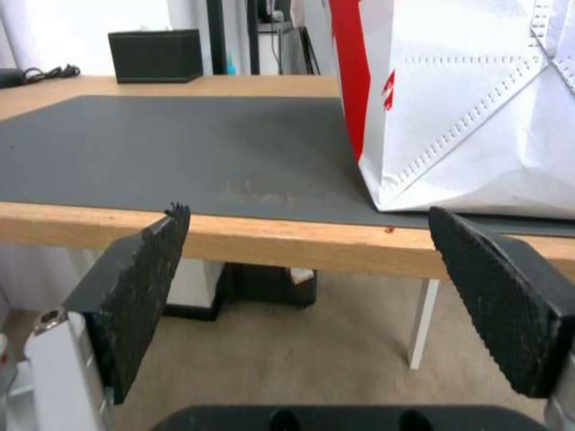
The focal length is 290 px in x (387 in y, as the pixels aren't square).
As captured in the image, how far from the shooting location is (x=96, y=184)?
344mm

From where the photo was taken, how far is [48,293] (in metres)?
1.322

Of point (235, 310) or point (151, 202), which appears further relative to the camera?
point (235, 310)

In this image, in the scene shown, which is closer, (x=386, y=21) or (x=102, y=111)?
(x=386, y=21)

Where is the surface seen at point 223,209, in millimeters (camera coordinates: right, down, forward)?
(-66, -5, 291)

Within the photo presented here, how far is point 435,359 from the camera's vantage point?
1.150m

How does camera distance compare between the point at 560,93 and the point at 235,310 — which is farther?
the point at 235,310

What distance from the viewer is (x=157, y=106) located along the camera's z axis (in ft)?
1.954

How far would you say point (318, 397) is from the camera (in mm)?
1042

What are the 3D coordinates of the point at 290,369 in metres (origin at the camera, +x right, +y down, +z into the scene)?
(0.003, 0.441, 1.127)

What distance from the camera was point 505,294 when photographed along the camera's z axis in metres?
0.083

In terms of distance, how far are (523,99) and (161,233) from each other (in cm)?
25.8

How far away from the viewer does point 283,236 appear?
250mm

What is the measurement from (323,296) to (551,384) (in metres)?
1.359

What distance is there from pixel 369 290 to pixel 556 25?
129.5 cm

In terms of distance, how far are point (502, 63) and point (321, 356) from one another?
1074 mm

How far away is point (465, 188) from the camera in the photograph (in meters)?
0.248
